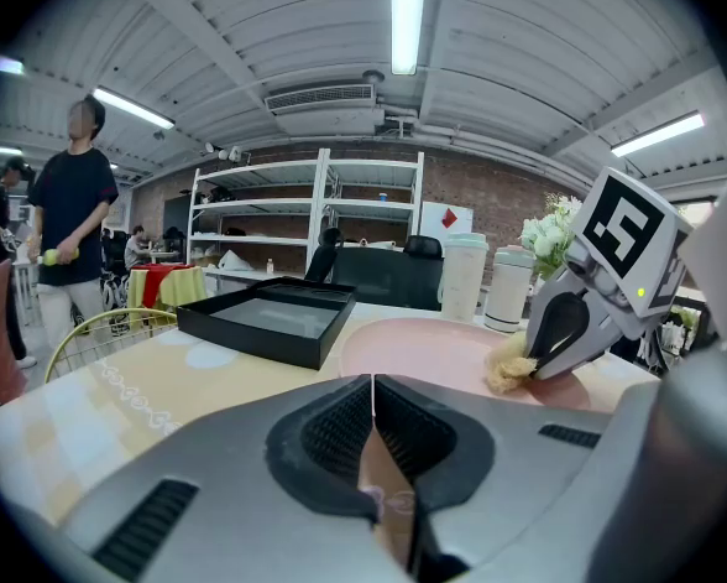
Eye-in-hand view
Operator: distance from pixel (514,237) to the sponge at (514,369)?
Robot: about 2.86 metres
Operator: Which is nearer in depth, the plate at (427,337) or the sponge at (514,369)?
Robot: the sponge
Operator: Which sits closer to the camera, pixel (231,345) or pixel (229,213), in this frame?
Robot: pixel (231,345)
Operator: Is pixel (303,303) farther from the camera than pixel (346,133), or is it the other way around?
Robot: pixel (346,133)
